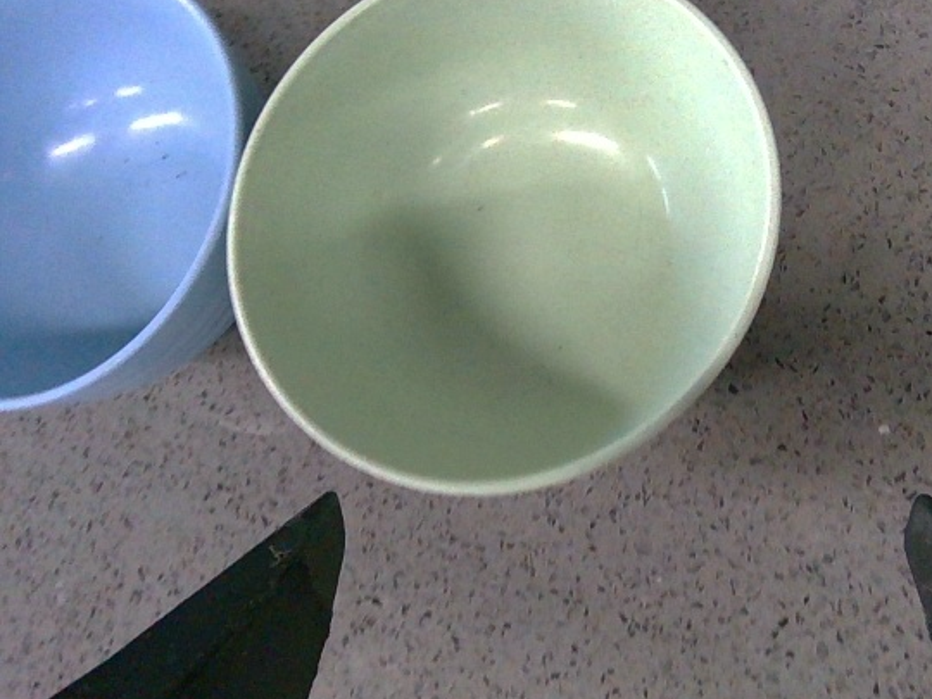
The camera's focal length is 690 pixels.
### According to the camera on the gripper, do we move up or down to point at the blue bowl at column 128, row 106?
up

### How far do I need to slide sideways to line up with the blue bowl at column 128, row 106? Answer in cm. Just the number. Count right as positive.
-15.9

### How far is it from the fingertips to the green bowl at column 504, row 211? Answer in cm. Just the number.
14.0

